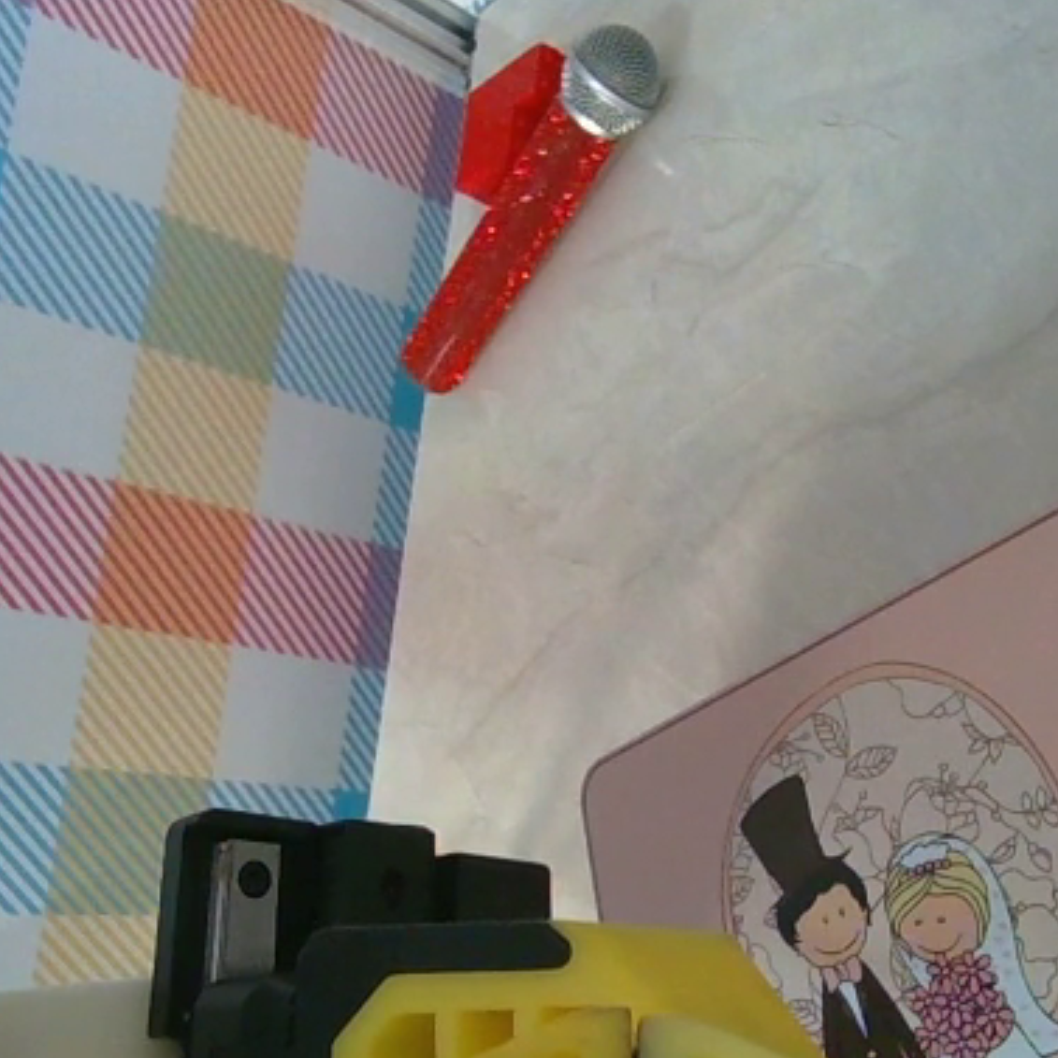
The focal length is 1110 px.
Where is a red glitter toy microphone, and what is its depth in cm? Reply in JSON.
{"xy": [610, 94], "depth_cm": 54.6}
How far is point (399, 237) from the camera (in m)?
0.794
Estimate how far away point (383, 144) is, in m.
0.784
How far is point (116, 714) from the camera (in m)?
0.666
